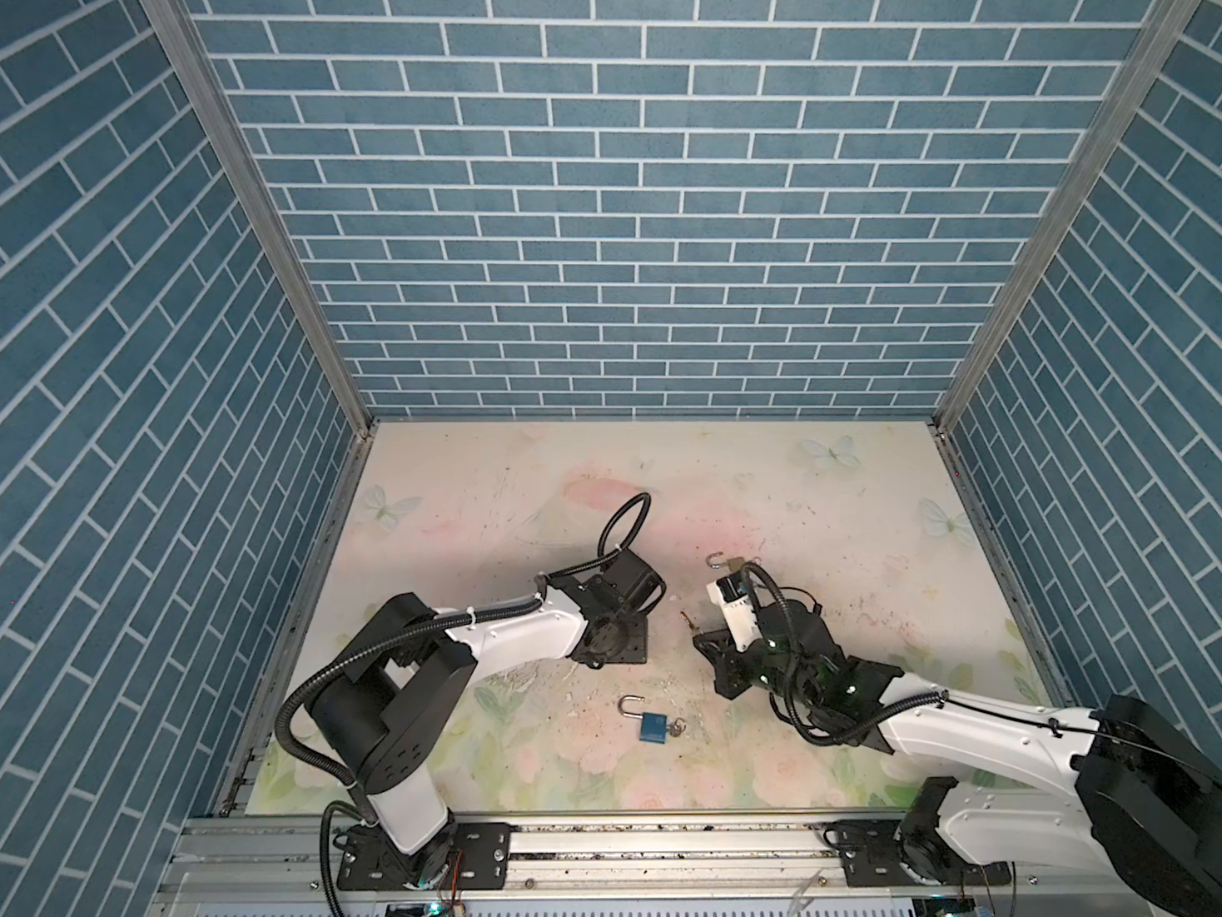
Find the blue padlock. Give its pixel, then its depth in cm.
(653, 727), 84.8 cm
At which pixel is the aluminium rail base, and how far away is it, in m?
(221, 888), 0.734 m
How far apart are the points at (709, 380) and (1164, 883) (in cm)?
93.0
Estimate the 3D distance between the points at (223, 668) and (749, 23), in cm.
109.0
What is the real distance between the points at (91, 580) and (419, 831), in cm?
42.5
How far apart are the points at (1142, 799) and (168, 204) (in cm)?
113.0
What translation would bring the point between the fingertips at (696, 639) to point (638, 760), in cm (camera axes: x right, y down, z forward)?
-7.9, 15.9, -1.8
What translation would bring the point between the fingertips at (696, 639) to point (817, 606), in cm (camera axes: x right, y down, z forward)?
13.1, -7.1, -12.1
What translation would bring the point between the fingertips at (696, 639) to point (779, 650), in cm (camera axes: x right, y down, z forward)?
7.0, -3.7, -18.6
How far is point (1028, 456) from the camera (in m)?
1.03
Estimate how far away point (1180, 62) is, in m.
0.76
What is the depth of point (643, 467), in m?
1.16
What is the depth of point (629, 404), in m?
1.25
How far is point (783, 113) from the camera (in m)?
0.83
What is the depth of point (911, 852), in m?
0.67
